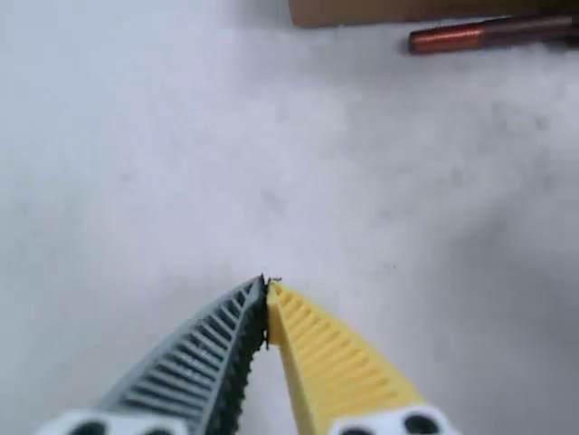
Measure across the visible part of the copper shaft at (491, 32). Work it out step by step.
Real size ≈ 1.4 cm
Endpoints: (491, 19), (493, 47)
Size in the image = sqrt((493 - 491)^2 + (47 - 19)^2) = 28 px
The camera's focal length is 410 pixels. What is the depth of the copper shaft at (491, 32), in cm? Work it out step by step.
Depth = focal length * real size / size in the image = 410 * 1.4 / 28 = 20.5 cm
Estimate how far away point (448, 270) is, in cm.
19.1
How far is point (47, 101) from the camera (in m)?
0.273
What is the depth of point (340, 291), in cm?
19.7
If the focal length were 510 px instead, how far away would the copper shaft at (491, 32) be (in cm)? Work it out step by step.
Depth = focal length * real size / size in the image = 510 * 1.4 / 28 = 25.5 cm
